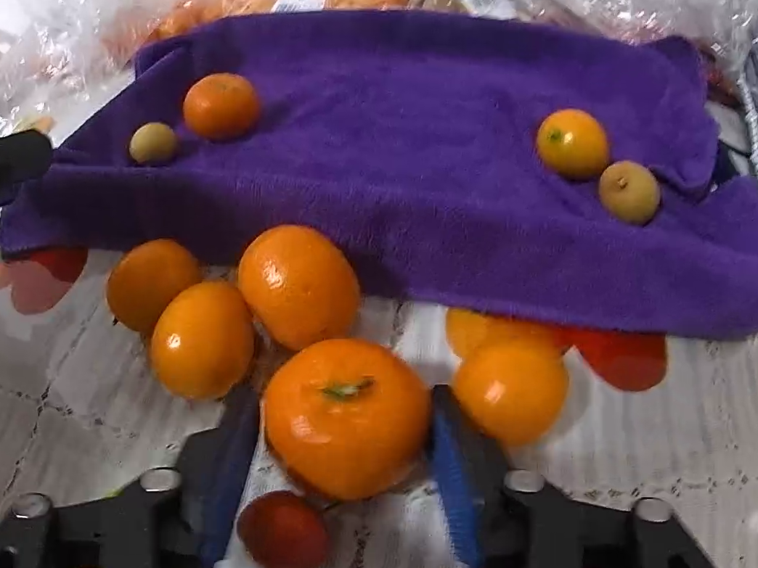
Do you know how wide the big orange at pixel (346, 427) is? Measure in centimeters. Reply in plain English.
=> The big orange at pixel (346, 427): about 4.0 cm.
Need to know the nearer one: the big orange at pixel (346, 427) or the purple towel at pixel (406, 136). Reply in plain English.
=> It looks like the big orange is nearer.
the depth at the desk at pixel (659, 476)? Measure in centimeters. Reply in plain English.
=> About 10.1 cm.
